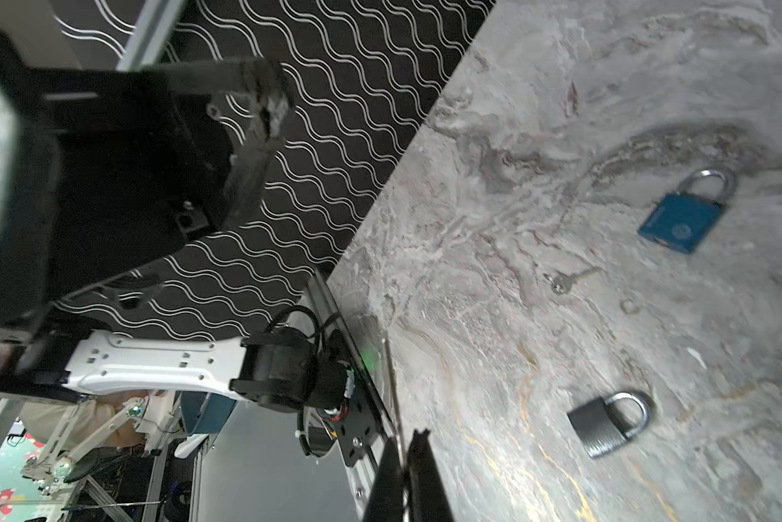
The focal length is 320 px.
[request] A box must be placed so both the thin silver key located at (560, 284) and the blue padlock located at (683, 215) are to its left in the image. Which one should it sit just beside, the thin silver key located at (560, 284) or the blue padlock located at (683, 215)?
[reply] the blue padlock
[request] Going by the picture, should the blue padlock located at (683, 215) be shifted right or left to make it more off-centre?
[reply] right
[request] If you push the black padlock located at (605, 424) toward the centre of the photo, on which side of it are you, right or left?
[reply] right
